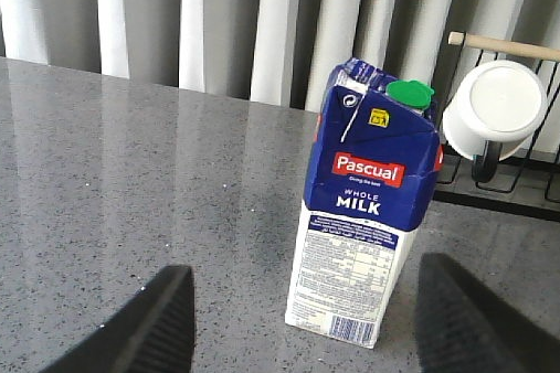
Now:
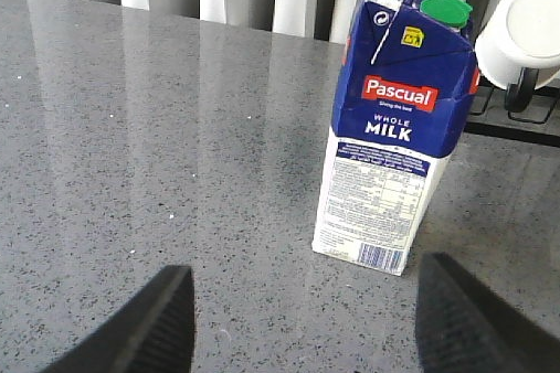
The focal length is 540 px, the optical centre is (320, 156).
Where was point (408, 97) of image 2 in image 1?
[376, 173]
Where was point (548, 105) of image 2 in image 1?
[514, 174]
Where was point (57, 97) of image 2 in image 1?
[33, 166]
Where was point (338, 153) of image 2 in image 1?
[310, 226]
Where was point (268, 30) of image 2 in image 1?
[246, 98]
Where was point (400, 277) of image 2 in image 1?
[372, 350]
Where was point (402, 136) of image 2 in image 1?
[371, 209]
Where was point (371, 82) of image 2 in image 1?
[341, 158]
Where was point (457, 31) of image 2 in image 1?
[421, 113]
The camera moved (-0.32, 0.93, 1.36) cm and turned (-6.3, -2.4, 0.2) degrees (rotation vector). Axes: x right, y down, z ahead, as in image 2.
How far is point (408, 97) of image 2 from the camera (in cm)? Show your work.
Same point in image 1: (376, 173)
Lens distortion: small
With the camera's turn undone = (376, 173) rotated by (6.3, 2.4, -0.2) degrees = (399, 113)
Disparity in y = 113 - 97 = 16 px
Pixels from centre = 113 - 156 = -43 px
Depth = (focal length × move down - pixels from centre × move ahead) / disparity = (540 × 0.93 - (-43) × 1.36) / 16 = (502.2 - (-58.48)) / 16 = 560.68 / 16 = 35.0 cm
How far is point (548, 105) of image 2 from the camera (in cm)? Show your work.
Same point in image 1: (514, 174)
Lens distortion: small
With the camera's turn undone = (514, 174) rotated by (6.3, 2.4, -0.2) degrees = (540, 114)
Disparity in y = 114 - 105 = 9 px, too small to triangulate
Depth ≈ 66.8 cm
